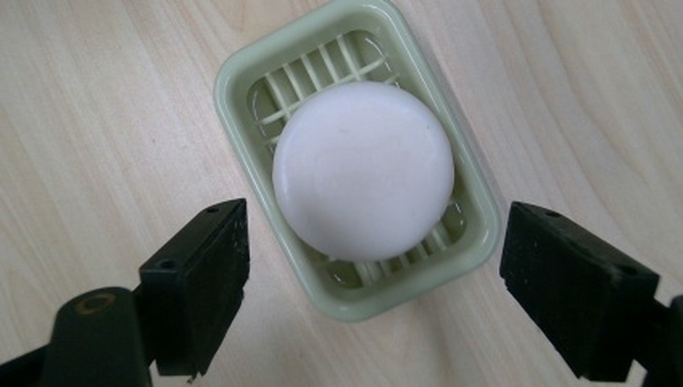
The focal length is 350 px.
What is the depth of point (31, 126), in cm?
18.3
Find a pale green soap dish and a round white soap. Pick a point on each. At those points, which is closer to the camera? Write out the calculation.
Pale green soap dish: at (242, 79), depth: about 14.4 cm
Round white soap: at (363, 170), depth: about 11.9 cm
Compare the depths: 11.9 < 14.4
Answer: round white soap
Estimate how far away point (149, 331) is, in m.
0.066
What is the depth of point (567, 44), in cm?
16.3
